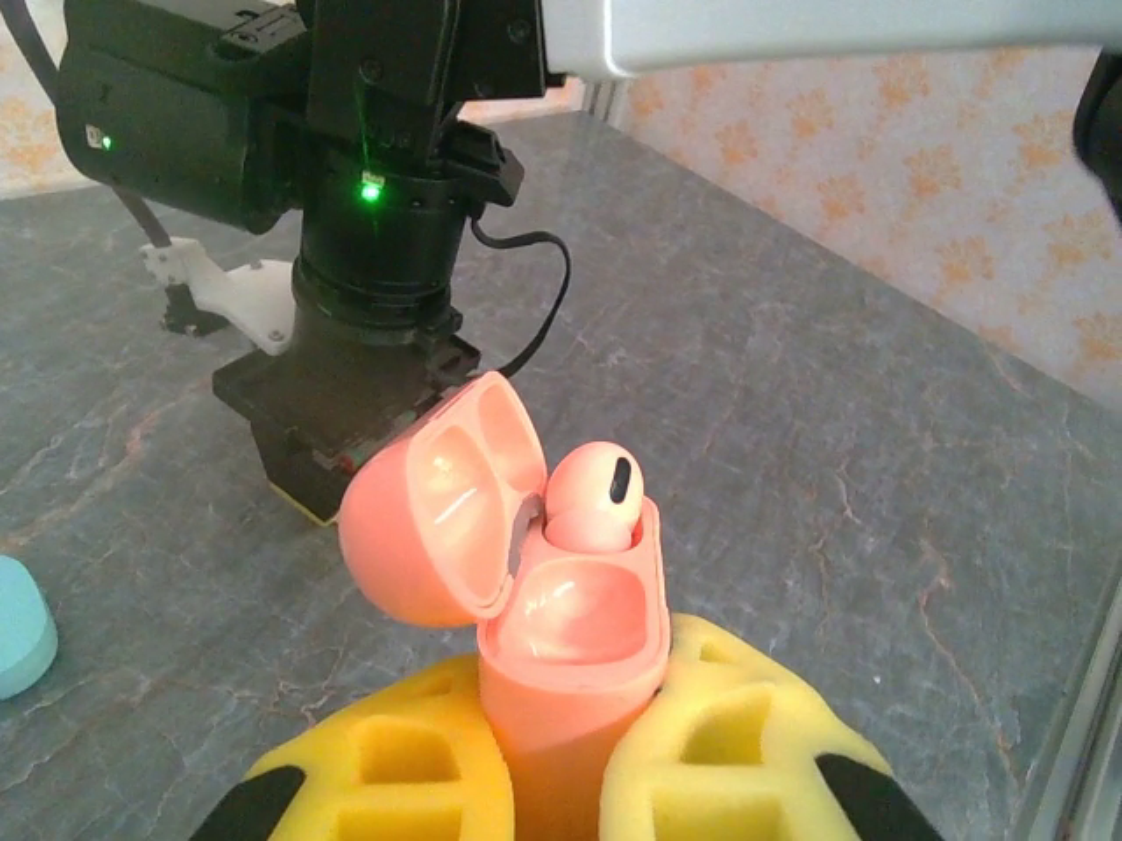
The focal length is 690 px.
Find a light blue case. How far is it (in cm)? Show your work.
Pixel: (28, 635)
Opposite edges: (28, 573), (28, 687)
Size in pixels = 687 - 573 = 114 px
Physical size ≈ 4.4 cm
Depth = focal length * physical size / size in pixels = 690 * 4.4 / 114 = 26.6 cm
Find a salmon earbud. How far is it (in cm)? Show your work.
Pixel: (593, 491)
Opposite edges: (545, 495), (642, 499)
Size in pixels = sqrt((642 - 545)^2 + (499 - 495)^2) = 97 px
Physical size ≈ 1.5 cm
Depth = focal length * physical size / size in pixels = 690 * 1.5 / 97 = 10.7 cm
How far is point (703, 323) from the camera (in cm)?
56.7
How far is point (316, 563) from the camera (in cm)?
33.6
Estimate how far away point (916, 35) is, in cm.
17.7
